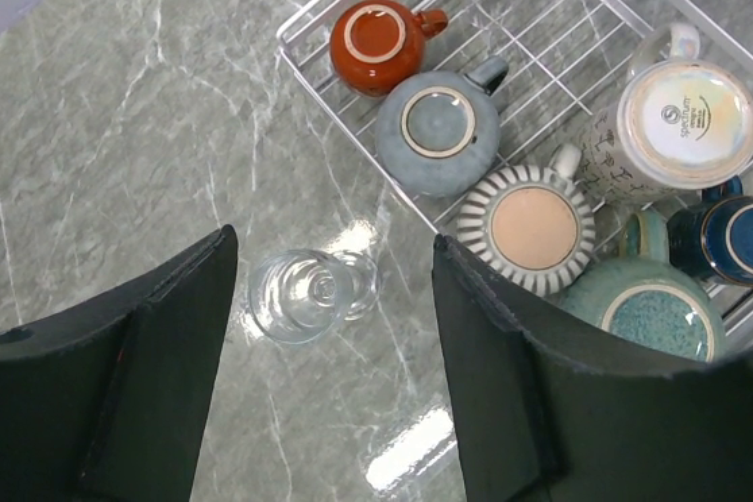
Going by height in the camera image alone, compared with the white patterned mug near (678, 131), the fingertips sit lower.
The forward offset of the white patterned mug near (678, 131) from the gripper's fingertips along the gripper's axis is 6.3 inches.
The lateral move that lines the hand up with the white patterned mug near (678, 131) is 8.4 inches to the right.
